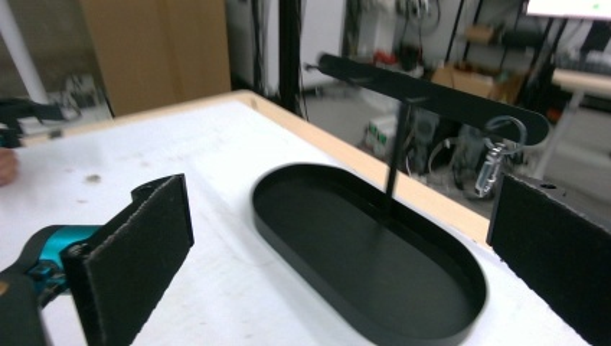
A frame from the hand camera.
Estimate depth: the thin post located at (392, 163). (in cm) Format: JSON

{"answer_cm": 35.5}

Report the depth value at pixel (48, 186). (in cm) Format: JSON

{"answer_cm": 44.6}

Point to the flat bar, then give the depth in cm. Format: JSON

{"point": [433, 98], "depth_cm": 27.8}

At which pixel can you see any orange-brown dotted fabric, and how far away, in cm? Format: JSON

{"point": null, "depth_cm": null}

